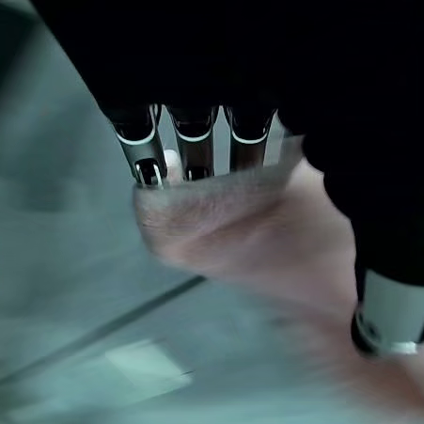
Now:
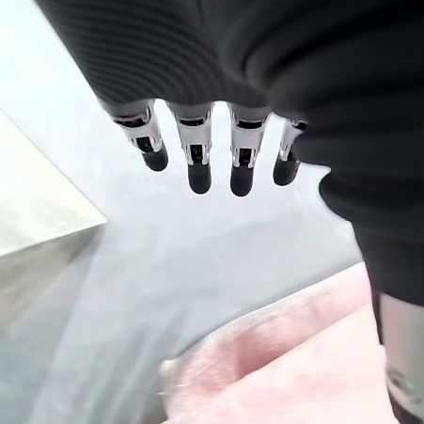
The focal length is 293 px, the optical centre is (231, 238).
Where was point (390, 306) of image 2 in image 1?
on the gripper
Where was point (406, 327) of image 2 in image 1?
on the gripper
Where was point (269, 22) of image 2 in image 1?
on the gripper
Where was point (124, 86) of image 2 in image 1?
on the gripper
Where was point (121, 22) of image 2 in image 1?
on the gripper
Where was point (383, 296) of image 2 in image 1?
on the gripper
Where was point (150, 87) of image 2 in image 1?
on the gripper
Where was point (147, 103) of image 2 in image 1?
on the gripper
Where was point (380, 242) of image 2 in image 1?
on the gripper
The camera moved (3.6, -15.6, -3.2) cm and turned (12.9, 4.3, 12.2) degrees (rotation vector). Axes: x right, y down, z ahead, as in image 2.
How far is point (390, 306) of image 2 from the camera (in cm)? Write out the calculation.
Match in image 1: it moves with the camera, so can't triangulate
Estimated depth ≈ 7.2 cm
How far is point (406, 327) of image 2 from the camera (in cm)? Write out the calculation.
Match in image 1: it moves with the camera, so can't triangulate
Estimated depth ≈ 7.1 cm
